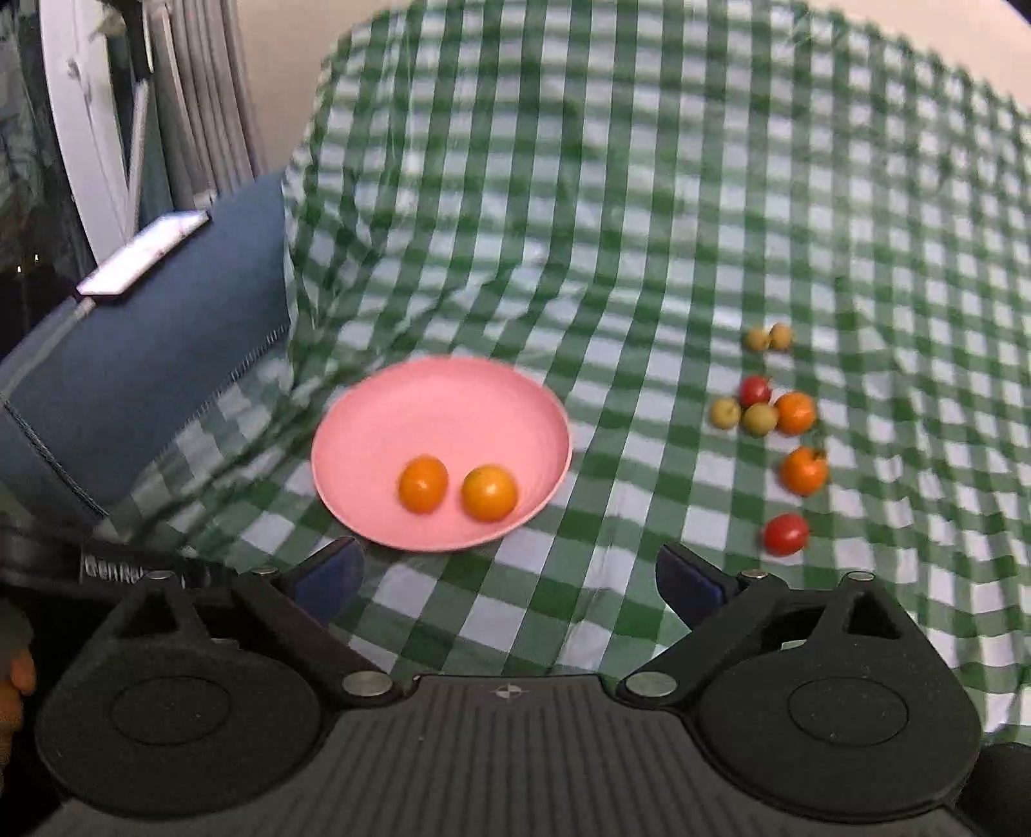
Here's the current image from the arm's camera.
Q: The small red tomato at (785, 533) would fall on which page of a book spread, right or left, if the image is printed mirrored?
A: left
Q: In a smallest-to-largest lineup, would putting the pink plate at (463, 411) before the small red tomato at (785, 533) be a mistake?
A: yes
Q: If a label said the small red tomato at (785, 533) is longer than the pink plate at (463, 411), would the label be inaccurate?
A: yes
